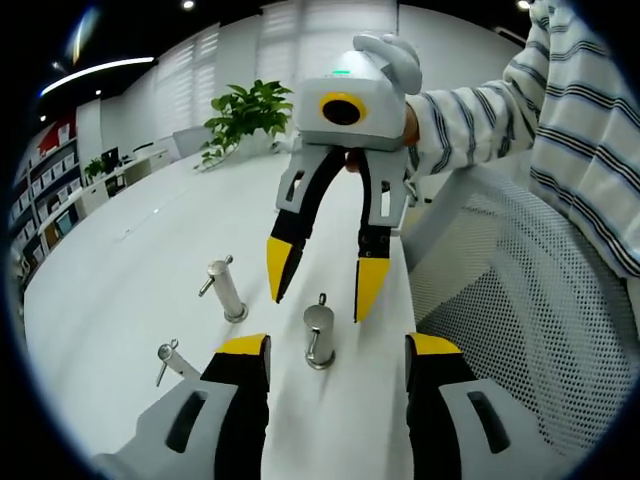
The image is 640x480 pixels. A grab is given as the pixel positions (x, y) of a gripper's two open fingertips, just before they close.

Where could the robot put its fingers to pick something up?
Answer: [[291, 340], [347, 338]]

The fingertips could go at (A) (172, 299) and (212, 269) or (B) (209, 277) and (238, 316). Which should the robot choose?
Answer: B

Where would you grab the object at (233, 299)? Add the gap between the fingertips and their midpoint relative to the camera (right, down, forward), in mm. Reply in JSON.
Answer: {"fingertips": [[198, 316], [241, 280]], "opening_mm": 57, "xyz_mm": [-103, 48, 169]}

